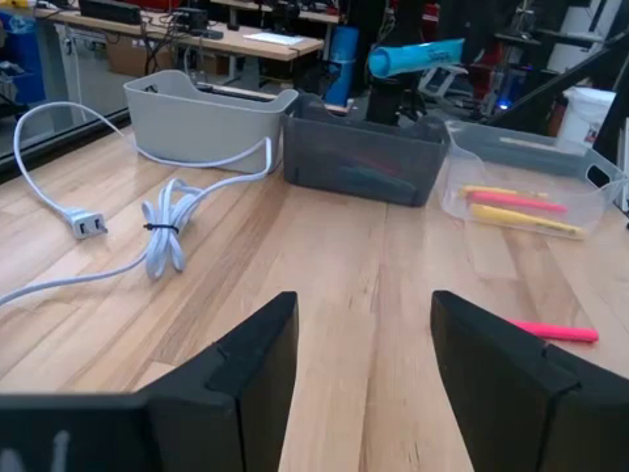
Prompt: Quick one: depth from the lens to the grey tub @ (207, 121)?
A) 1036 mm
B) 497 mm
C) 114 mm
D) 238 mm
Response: B

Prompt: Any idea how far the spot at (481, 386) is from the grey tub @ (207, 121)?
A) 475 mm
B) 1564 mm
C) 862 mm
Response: A

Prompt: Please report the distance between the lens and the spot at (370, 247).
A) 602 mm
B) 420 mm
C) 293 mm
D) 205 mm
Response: B

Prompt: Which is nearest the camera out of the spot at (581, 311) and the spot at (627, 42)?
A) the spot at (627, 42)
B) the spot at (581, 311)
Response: B

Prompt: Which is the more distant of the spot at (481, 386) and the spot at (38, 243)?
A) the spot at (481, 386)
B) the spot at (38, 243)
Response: B

